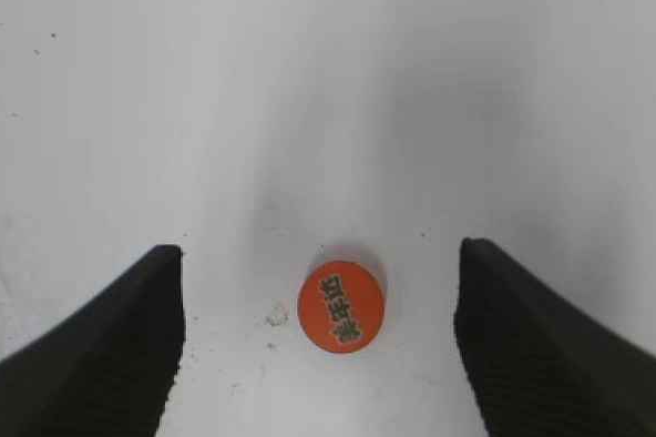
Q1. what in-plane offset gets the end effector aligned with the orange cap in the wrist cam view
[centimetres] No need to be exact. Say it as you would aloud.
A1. Right: one centimetre / down: three centimetres

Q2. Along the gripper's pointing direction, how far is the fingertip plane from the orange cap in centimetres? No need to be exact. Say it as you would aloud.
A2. Four centimetres

